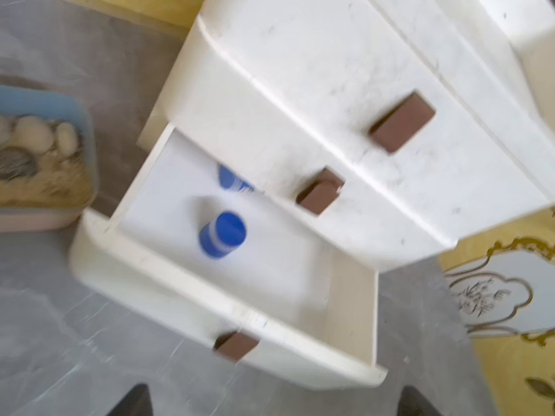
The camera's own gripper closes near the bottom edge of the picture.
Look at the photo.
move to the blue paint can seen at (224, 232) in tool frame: Left by 1.6 inches / down by 2.4 inches / forward by 7.8 inches
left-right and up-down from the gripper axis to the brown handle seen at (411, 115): Right by 3.3 inches / up by 1.9 inches
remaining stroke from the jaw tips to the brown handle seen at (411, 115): 5.4 inches
